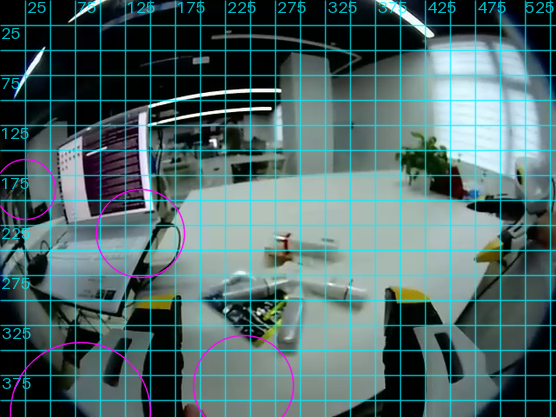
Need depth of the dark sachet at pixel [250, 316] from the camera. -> 26.7 cm
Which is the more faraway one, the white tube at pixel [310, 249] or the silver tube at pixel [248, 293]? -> the white tube
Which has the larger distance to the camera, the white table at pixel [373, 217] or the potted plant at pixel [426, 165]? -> the potted plant
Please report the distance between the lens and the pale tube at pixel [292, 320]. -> 23.6 cm
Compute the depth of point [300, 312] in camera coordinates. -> 25.3 cm
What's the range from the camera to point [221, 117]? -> 522.8 cm
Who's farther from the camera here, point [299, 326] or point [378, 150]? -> point [378, 150]
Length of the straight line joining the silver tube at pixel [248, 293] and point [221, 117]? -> 609.5 cm
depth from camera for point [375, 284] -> 31.7 cm
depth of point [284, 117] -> 311.5 cm
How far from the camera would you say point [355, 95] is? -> 294.7 cm
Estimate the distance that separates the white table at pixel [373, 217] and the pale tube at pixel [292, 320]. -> 49.9 cm
